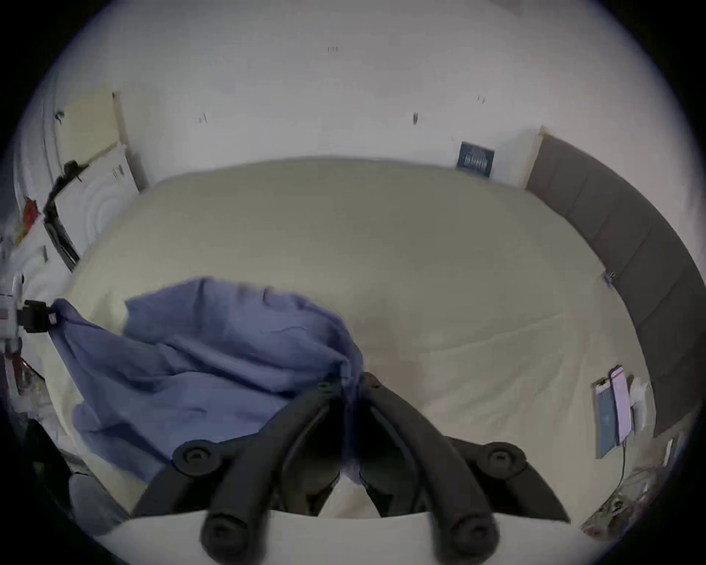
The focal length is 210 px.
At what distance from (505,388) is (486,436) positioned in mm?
70

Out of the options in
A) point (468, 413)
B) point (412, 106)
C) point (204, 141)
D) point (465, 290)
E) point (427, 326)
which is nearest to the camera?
point (468, 413)

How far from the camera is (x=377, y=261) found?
0.355 m

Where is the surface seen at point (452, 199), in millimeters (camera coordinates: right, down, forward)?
(296, -250, 547)

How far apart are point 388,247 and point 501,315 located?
23.3cm

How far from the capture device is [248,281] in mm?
321

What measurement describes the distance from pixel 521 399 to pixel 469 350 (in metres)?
0.110

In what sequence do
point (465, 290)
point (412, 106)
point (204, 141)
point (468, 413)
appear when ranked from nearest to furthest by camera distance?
point (468, 413) → point (465, 290) → point (412, 106) → point (204, 141)

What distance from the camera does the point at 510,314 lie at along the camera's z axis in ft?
0.904

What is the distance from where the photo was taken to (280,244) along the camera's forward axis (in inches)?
15.23

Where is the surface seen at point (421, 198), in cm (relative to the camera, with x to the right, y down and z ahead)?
(19.0, -23.6, 53.5)

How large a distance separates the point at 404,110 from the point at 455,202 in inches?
18.94

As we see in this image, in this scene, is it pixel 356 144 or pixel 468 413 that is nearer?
pixel 468 413

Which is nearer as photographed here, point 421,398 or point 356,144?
point 421,398

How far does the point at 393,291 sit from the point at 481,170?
89.3cm

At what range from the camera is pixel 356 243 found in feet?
1.271

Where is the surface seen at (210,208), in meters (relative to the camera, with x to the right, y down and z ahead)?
(-0.449, -0.236, 0.534)

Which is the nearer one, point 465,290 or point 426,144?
point 465,290

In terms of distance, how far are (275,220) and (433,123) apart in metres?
0.754

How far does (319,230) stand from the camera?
1.375ft

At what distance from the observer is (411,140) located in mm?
726

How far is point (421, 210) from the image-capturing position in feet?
1.587

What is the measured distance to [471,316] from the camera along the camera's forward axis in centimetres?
27.9
